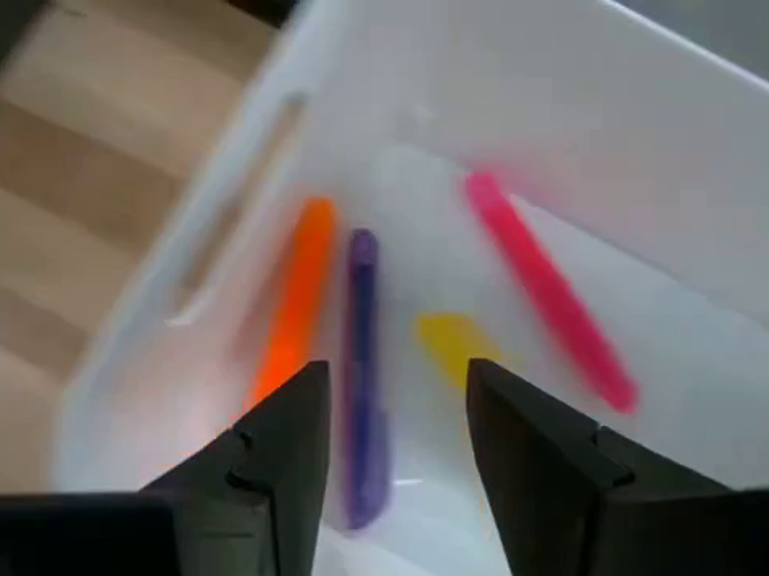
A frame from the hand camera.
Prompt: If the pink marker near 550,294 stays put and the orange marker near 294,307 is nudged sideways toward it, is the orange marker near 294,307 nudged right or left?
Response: right

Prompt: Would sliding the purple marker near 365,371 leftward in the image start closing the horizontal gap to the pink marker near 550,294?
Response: no

